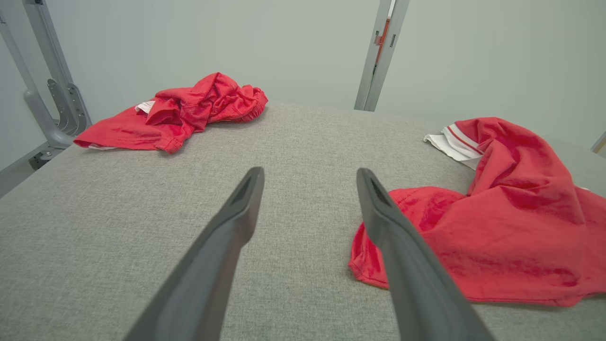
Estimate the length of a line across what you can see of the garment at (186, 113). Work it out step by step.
True span ~ 22.4 cm
Edges: (102, 149), (251, 86)
Apparent span = sqrt((251 - 102)**2 + (149 - 86)**2) = 162 px
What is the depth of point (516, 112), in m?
0.811
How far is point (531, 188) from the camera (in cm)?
22.7
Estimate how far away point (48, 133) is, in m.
0.690
